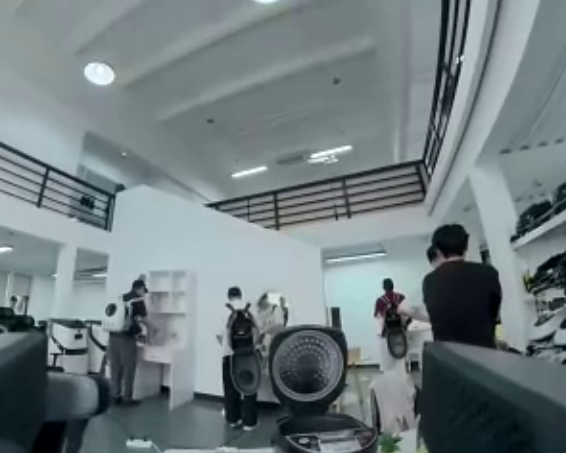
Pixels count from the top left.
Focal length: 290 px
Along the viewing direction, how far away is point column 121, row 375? 339.0 cm
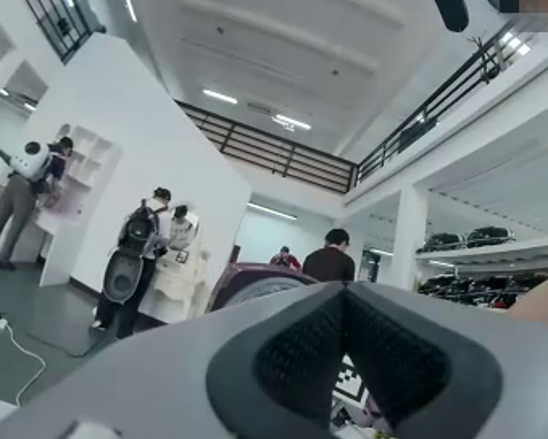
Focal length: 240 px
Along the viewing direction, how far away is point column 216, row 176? 336.7 cm
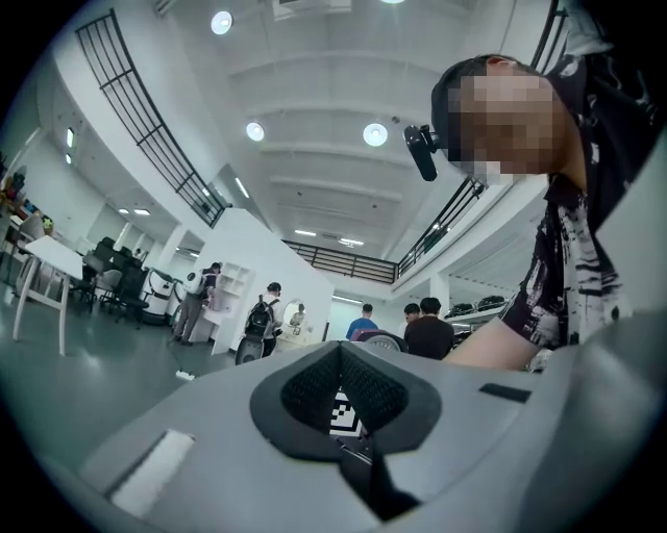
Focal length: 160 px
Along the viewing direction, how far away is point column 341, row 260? 563.8 cm
